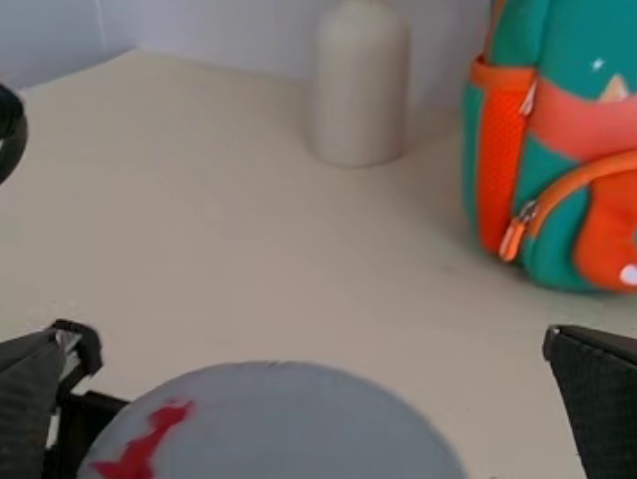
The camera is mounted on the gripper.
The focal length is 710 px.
From this vantage point, how far off is point [526, 117]?
a. 172 millimetres
b. 113 millimetres
c. 259 millimetres
d. 392 millimetres
-> d
What is the Euclidean distance between point [349, 20] and point [526, 117]?
a. 401 millimetres
b. 190 millimetres
-> b
What depth would a depth sensor at the camera report for point [607, 416]?
a. 58 millimetres
b. 90 millimetres
c. 138 millimetres
d. 38 millimetres
-> b
Identify the one closer to the camera: point [36, 424] or point [580, 299].
a. point [580, 299]
b. point [36, 424]
-> b
Identify the one closer to the camera: point [349, 20] or point [592, 233].
a. point [349, 20]
b. point [592, 233]
-> b
Could you work out the distance between point [580, 299] and point [592, 233]?
a. 11 millimetres
b. 45 millimetres
c. 28 millimetres
d. 18 millimetres
-> b
Point [301, 402] — depth?
a. 99 millimetres
b. 46 millimetres
-> a
